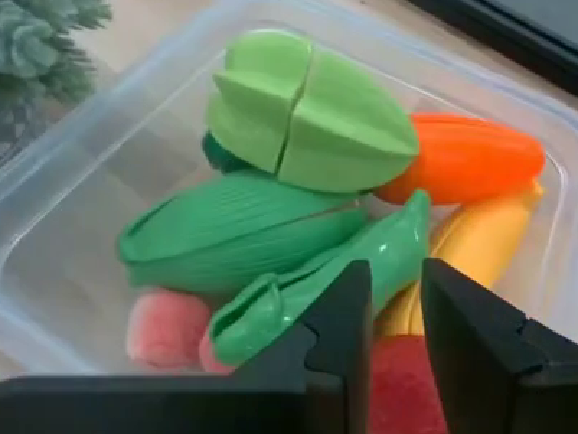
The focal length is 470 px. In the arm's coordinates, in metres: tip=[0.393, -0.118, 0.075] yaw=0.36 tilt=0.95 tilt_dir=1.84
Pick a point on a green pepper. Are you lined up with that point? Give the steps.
Green pepper: at (300, 116)
Spot straight below the gripper: (347, 370)
Offset right in the image ≈ -0.027 m
Offset up in the image ≈ 0.062 m
Image right, in the arm's axes = (cos(yaw), sin(yaw)) = (cos(0.36), sin(0.36)) = (0.936, 0.352)
Image up, in the arm's axes = (-sin(yaw), cos(yaw)) = (-0.352, 0.936)
Move = offset right × image right + offset up × image up = -0.027 × (0.936, 0.352) + 0.062 × (-0.352, 0.936) = (-0.047, 0.049) m
Target = tip + move = (0.393, -0.118) + (-0.047, 0.049) = (0.346, -0.069) m
Distance to move = √((-0.047)² + 0.049²) = 0.068 m
Lined up (within 0.02 m)? 0.068 ≥ 0.02, so no
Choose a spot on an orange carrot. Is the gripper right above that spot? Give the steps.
Orange carrot: at (474, 163)
Spot straight below the gripper: (347, 370)
Offset right in the image ≈ 0.040 m
Offset up in the image ≈ 0.063 m
Image right, in the arm's axes = (cos(yaw), sin(yaw)) = (cos(0.36), sin(0.36)) = (0.936, 0.352)
Image up, in the arm's axes = (-sin(yaw), cos(yaw)) = (-0.352, 0.936)
Move = offset right × image right + offset up × image up = 0.040 × (0.936, 0.352) + 0.063 × (-0.352, 0.936) = (0.015, 0.073) m
Target = tip + move = (0.393, -0.118) + (0.015, 0.073) = (0.408, -0.045) m
Distance to move = √(0.015² + 0.073²) = 0.075 m
Lined up (within 0.02 m)? 0.075 ≥ 0.02, so no
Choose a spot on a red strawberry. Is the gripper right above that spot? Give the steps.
Red strawberry: at (402, 388)
Spot straight below the gripper: (347, 370)
Offset right in the image ≈ 0.011 m
Offset up in the image ≈ -0.017 m
Image right, in the arm's axes = (cos(yaw), sin(yaw)) = (cos(0.36), sin(0.36)) = (0.936, 0.352)
Image up, in the arm's axes = (-sin(yaw), cos(yaw)) = (-0.352, 0.936)
Move = offset right × image right + offset up × image up = 0.011 × (0.936, 0.352) + (-0.017) × (-0.352, 0.936) = (0.016, -0.012) m
Target = tip + move = (0.393, -0.118) + (0.016, -0.012) = (0.409, -0.130) m
Distance to move = √(0.016² + (-0.012)²) = 0.02000 m
Lined up (within 0.02 m)? 0.02000 ≥ 0.02, so no
